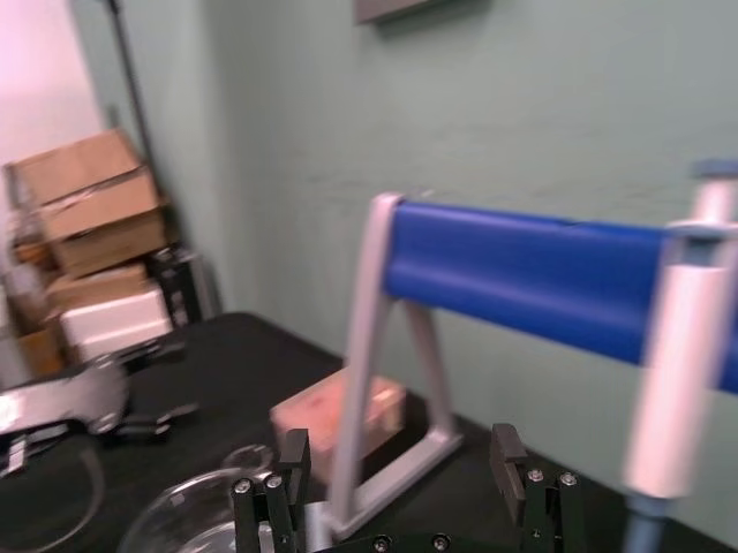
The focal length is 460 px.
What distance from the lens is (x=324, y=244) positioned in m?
1.108

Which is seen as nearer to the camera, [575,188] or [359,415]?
[359,415]

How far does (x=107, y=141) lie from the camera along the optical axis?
157.9cm

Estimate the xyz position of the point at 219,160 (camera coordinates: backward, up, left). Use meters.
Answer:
(-1.379, 0.376, 0.469)

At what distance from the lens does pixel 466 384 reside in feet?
2.876

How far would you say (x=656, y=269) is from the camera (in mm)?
217

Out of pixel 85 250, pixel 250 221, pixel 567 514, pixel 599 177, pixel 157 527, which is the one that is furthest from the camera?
pixel 85 250

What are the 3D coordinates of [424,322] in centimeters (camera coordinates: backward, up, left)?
(-39.7, -3.3, -4.5)

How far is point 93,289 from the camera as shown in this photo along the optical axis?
156.3cm

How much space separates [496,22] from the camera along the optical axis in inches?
24.79

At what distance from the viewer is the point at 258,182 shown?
1.249 metres

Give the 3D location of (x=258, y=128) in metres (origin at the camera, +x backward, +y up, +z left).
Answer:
(-1.163, 0.400, 0.295)

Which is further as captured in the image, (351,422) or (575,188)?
(575,188)

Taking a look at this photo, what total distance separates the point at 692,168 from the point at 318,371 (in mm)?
525

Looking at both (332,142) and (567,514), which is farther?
(332,142)

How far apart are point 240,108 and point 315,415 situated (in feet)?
3.280

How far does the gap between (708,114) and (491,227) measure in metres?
0.391

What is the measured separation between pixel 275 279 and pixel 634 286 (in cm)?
120.7

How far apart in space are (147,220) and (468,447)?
1.593 m

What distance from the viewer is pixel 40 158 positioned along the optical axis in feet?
4.918

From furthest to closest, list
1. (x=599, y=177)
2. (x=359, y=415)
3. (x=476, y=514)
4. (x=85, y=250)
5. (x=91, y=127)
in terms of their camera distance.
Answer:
(x=91, y=127) > (x=85, y=250) > (x=599, y=177) > (x=476, y=514) > (x=359, y=415)

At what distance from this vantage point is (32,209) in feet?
5.145

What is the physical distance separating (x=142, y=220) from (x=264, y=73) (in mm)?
893
